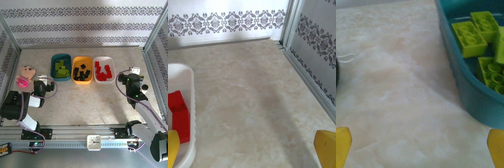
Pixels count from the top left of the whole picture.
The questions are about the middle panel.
1. quick q: the spot at pixel (173, 35) under 1 m from the cam?
Yes
2. How much further from the lens than the spot at pixel (296, 151) is the spot at pixel (326, 88)?
0.155 m
3. What's the distance from my viewpoint to the spot at pixel (177, 49)?
0.466 m
